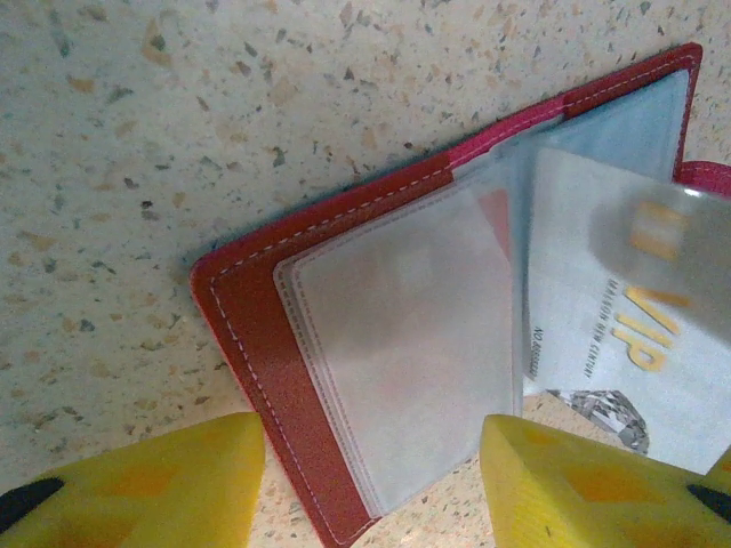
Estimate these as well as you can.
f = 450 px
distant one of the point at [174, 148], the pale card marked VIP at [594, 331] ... the pale card marked VIP at [594, 331]
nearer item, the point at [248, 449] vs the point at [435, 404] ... the point at [248, 449]
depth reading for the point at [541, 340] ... 13.3 cm
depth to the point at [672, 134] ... 13.4 cm
